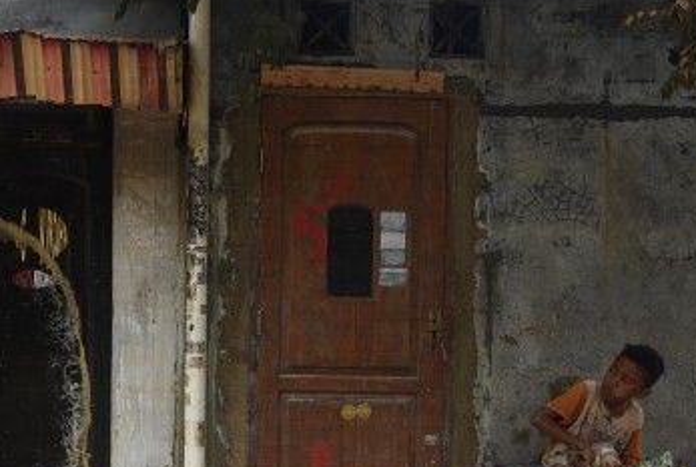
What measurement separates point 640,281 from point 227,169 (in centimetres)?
271

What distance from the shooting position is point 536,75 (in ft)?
20.3

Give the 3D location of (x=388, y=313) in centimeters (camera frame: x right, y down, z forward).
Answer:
(23, 50, 594)

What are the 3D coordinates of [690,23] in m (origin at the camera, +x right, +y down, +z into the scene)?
(1.57, -0.98, 4.81)

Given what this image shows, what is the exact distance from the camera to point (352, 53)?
5.94 metres

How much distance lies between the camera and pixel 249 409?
5.73m

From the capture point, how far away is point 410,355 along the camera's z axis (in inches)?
235

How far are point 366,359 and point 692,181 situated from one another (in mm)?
2377

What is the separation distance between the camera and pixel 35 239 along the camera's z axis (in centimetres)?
575

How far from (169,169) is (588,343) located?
2845mm

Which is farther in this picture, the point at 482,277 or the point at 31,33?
the point at 482,277

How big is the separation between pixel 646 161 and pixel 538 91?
83 cm

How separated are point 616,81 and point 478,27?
3.05 ft

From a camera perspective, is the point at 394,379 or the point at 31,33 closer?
the point at 31,33

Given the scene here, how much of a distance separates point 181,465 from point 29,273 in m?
1.56

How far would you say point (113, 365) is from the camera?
5792mm

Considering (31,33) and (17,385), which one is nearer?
(31,33)

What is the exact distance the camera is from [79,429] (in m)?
5.78

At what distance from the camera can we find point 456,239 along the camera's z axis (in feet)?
19.8

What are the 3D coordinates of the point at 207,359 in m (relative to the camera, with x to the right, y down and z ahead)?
(-0.84, 0.76, 5.58)

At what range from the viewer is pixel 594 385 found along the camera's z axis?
5.50 metres
